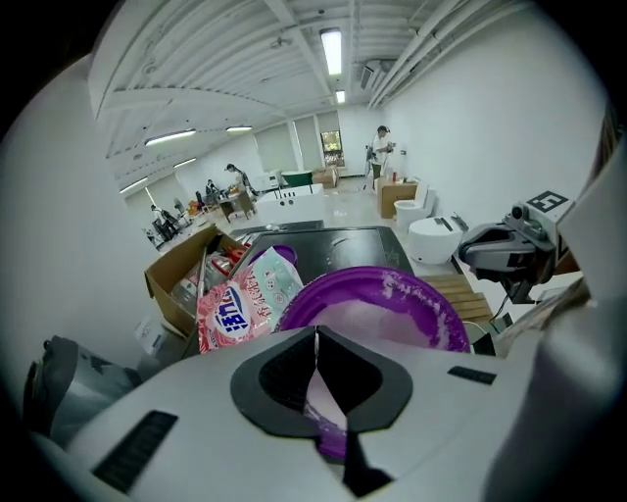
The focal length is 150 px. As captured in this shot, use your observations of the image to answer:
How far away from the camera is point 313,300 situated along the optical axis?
6.35 inches

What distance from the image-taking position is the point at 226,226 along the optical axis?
144.27 inches

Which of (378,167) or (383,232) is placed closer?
(383,232)

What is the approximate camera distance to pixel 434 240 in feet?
4.04

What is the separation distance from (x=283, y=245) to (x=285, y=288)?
238 millimetres

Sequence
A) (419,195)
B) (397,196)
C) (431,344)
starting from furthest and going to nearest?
(397,196) → (419,195) → (431,344)

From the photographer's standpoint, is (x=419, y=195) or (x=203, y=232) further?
(x=419, y=195)

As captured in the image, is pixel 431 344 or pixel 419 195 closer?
pixel 431 344

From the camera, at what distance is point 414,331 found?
0.14 m

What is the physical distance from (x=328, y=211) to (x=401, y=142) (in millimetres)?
2264

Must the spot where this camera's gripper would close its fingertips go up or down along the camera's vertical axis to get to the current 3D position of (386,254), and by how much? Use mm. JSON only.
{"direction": "up", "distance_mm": 50}

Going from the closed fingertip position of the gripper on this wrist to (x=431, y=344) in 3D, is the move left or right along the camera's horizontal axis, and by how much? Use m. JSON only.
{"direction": "right", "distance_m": 0.114}

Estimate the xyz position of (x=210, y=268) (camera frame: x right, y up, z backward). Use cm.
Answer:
(-53.5, -7.8, -67.5)

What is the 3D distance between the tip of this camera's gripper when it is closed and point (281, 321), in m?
0.04

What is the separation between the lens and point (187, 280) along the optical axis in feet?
2.10

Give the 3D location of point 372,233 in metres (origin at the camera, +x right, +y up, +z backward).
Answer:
(0.197, 0.064, -0.466)

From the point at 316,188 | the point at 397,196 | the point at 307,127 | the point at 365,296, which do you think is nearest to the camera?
the point at 365,296

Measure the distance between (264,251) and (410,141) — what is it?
3318 mm

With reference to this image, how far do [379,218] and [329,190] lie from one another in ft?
6.97

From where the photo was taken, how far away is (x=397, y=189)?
2.15 metres

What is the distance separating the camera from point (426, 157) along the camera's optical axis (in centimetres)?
171.1

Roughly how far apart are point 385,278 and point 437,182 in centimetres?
239.3

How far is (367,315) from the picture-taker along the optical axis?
17.3cm

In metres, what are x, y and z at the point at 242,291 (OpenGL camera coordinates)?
(-0.151, -0.082, -0.293)

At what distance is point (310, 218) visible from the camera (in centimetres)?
287.7

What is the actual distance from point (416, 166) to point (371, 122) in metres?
2.60

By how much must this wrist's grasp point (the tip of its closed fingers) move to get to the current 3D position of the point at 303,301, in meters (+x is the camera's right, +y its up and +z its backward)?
(-0.018, 0.002, -0.041)
